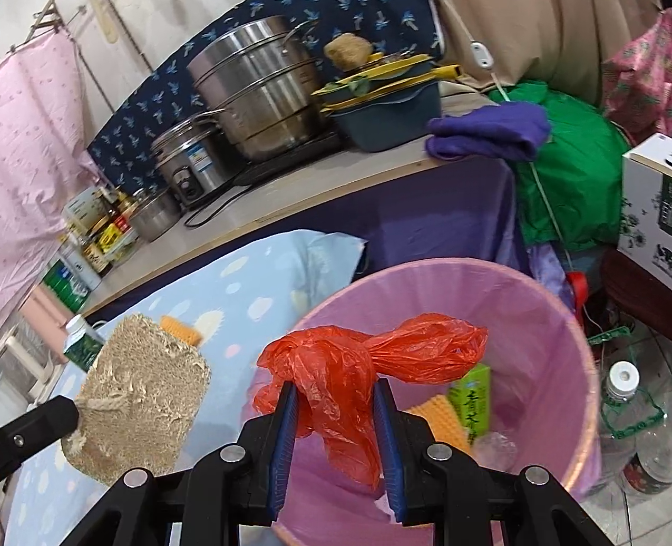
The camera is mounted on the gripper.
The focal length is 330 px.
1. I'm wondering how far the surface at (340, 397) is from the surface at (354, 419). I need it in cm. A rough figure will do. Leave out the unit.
1
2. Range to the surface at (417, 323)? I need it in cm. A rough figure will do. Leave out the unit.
13
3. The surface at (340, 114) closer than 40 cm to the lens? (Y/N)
N
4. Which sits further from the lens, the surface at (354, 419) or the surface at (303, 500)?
surface at (303, 500)
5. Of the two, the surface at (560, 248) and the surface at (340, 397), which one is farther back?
surface at (560, 248)
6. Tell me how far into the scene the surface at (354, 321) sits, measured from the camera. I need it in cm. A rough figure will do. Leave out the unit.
30
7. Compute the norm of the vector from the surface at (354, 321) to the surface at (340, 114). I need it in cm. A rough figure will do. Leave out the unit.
39
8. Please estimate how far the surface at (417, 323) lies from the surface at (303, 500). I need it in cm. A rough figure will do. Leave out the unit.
16
